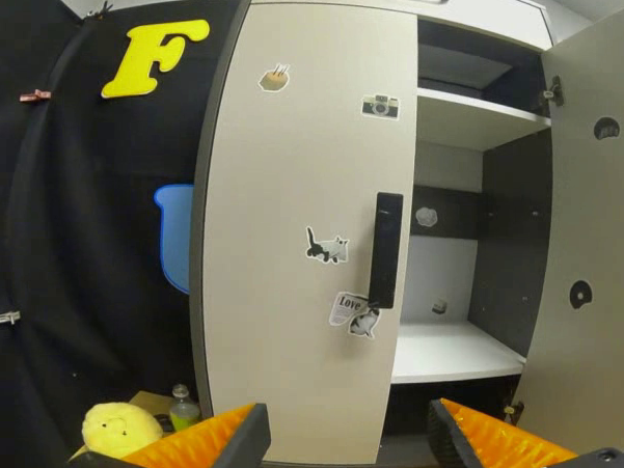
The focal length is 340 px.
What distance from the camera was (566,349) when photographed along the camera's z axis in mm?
328

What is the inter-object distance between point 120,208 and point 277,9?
0.656 meters

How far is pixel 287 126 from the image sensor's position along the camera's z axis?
39.6 centimetres

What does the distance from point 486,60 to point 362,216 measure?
0.464 m

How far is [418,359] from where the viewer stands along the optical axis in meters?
0.503

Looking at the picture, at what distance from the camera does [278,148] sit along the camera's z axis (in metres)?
0.397

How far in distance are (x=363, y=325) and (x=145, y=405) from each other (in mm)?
777

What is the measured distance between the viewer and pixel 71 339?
77.3 cm

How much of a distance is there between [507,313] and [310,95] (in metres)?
0.550

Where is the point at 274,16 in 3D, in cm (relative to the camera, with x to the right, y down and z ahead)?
(-6.6, -37.0, 39.6)

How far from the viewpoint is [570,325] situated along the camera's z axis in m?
0.330

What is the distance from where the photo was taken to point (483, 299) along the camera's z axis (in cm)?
64.5

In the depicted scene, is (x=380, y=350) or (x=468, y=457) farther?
(x=380, y=350)

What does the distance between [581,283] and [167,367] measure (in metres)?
0.982

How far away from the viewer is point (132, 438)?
1.571 feet

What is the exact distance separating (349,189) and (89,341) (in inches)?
36.17

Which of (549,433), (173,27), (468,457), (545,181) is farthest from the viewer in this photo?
(173,27)

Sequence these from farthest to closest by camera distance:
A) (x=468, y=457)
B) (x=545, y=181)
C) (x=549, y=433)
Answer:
(x=545, y=181)
(x=549, y=433)
(x=468, y=457)

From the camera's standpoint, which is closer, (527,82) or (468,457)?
(468,457)

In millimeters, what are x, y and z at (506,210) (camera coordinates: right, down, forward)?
(379, -58, 573)

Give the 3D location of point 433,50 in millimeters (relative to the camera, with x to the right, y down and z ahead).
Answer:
(216, -400, 509)

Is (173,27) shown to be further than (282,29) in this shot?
Yes

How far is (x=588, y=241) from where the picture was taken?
0.317 m
